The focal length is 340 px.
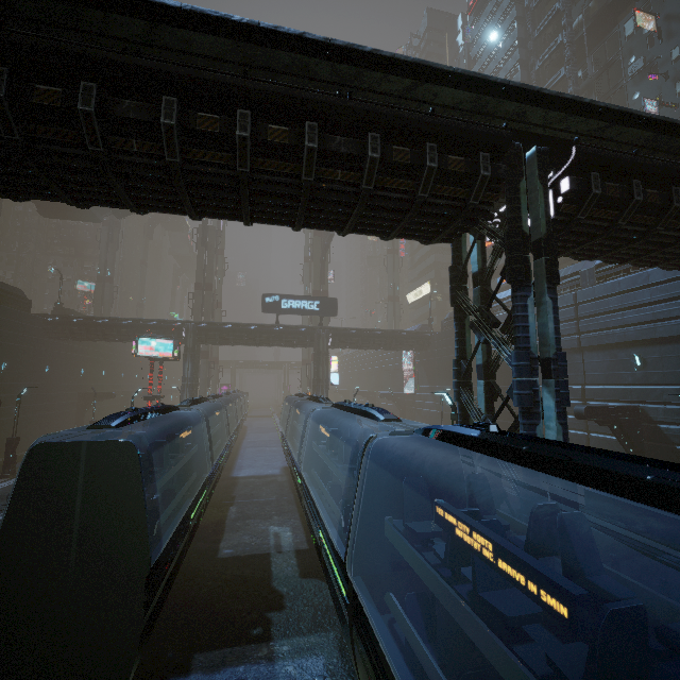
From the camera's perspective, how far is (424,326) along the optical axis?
4547cm

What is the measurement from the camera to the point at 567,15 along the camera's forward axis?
35844 mm

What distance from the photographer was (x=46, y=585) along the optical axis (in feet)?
21.4

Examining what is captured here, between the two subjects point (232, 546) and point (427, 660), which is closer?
point (427, 660)

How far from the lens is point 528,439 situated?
13.3 ft

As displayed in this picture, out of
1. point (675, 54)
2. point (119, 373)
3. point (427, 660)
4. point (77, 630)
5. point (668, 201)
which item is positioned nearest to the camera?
point (427, 660)

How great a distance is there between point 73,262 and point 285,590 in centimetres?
8016

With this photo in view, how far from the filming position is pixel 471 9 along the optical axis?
50375 millimetres

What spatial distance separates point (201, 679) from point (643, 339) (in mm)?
22920

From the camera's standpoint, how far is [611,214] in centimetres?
900

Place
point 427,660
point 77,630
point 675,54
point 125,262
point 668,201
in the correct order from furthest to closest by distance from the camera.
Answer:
1. point 125,262
2. point 675,54
3. point 668,201
4. point 77,630
5. point 427,660

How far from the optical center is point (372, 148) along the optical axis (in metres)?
7.18

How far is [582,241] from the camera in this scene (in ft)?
33.7

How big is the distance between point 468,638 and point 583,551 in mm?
3380

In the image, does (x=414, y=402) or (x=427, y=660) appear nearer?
(x=427, y=660)

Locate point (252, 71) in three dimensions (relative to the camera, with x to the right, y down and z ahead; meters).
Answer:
(-1.76, -5.40, 6.84)

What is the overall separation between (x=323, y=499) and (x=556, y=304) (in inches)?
412

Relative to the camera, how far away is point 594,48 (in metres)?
34.8

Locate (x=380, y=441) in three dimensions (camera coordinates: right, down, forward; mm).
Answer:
(846, 2098, 7031)

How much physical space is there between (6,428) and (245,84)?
3515 centimetres

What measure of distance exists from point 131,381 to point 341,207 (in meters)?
57.2

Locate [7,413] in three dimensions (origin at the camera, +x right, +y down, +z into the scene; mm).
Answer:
(-26825, 5966, 27469)
